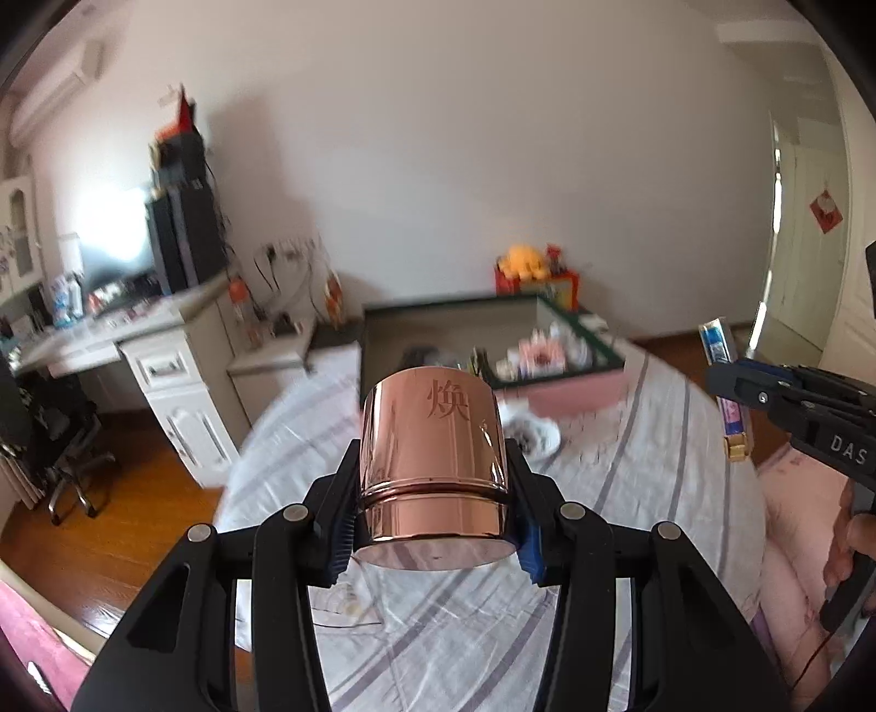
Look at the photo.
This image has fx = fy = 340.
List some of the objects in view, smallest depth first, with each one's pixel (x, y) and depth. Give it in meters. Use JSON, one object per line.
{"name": "white round dish", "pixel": [539, 438], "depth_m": 0.269}
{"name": "pink storage box", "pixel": [572, 396], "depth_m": 0.321}
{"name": "white cabinet", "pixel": [166, 360], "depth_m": 0.804}
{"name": "black computer tower", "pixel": [188, 250], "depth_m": 0.859}
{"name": "white cabinet", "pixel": [189, 417], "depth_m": 0.916}
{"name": "orange plush toy", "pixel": [525, 263], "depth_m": 1.254}
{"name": "red box", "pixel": [562, 288], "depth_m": 1.310}

